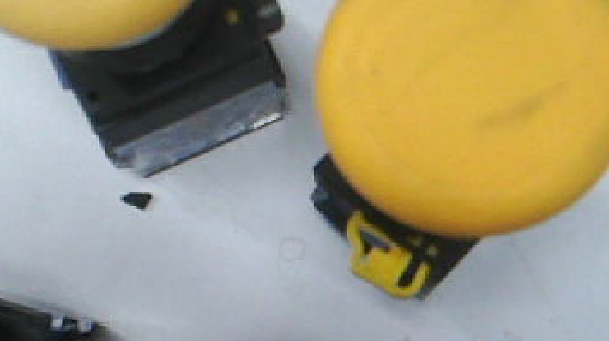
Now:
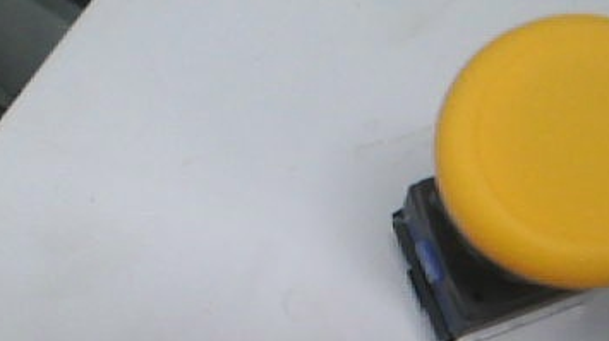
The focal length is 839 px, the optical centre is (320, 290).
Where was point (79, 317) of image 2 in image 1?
out of view
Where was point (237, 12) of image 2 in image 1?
out of view
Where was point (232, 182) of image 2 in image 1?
out of view
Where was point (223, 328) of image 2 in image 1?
out of view
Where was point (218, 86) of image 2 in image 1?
out of view
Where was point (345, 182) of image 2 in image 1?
hidden
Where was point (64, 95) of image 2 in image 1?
out of view
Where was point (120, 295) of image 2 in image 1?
out of view
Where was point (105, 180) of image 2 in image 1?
out of view
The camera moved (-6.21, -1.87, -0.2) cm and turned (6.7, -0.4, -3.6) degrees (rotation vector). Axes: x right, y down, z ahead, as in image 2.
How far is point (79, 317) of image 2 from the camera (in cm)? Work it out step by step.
Same point in image 1: out of view, so can't triangulate
Depth by eye ~ 18.6 cm
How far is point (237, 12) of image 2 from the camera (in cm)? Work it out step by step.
Same point in image 1: out of view, so can't triangulate
Depth by eye ~ 20.0 cm
